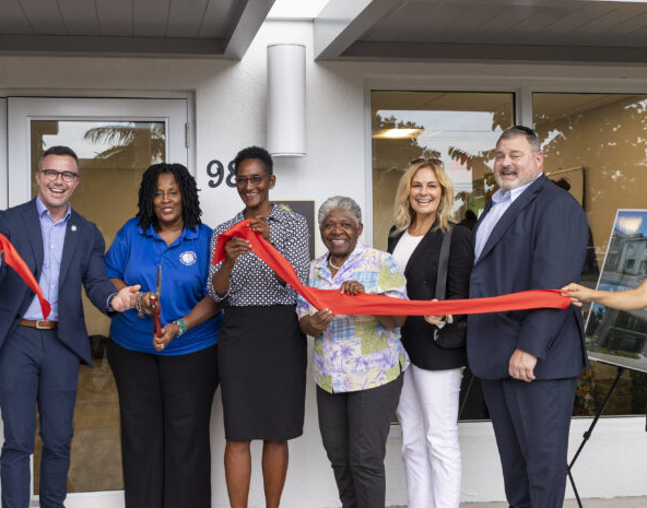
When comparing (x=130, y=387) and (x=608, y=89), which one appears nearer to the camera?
(x=130, y=387)

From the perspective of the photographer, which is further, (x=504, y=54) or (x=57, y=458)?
(x=504, y=54)

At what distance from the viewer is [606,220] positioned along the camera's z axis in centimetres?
526

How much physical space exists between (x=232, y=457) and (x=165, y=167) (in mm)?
1483

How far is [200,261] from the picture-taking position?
409cm

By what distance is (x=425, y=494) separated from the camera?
4078 millimetres

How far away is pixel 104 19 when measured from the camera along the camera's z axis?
13.3ft

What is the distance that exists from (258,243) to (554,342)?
1.41m

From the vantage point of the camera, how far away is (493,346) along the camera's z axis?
3.79 metres

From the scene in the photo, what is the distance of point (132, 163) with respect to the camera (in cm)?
467

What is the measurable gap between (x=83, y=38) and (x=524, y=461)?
10.6 ft

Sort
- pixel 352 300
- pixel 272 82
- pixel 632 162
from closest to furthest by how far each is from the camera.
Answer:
1. pixel 352 300
2. pixel 272 82
3. pixel 632 162

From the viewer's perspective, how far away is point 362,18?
12.7 feet

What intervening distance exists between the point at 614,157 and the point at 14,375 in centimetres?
387

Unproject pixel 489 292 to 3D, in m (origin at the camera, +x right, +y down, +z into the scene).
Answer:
(0.77, 0.18, 3.81)

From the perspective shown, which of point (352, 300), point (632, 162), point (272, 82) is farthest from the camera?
point (632, 162)

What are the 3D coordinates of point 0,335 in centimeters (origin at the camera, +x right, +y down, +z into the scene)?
(-158, 40, 387)

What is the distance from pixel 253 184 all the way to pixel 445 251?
969 mm

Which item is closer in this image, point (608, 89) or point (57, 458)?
point (57, 458)

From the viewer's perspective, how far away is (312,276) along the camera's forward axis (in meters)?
3.83

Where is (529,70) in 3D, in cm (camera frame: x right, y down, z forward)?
(128, -115, 504)

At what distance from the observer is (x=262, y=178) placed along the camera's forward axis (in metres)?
3.75

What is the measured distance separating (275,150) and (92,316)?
1.41 m
